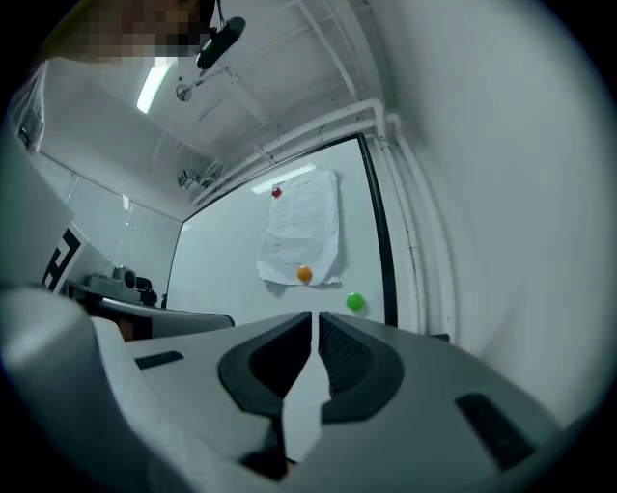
Q1. Depth to the orange magnet at column 303, row 274, please. Use inches.
A1. 11.3 inches.

Q2. Depth reading at the point at column 316, row 127, in inches?
A2. 46.7 inches.

Q3. The point at column 194, row 281 and the point at column 250, row 235: which is further from the camera?
A3. The point at column 194, row 281.

Q4. What's nearer the camera in this picture, the point at column 219, row 309 or the point at column 312, row 286?
A4. The point at column 312, row 286.

Q5. Is the camera more than 65 inches away from the point at column 416, row 258? Reply YES or NO.
A5. NO.

Q6. What is the true 3D distance from the point at column 316, row 127 to the orange magnet at column 303, row 274, in inches?
A6. 59.7 inches.

Q7. Straight-line distance, the point at column 194, row 281 to the point at column 411, row 317, in inches?
A7. 47.1 inches.

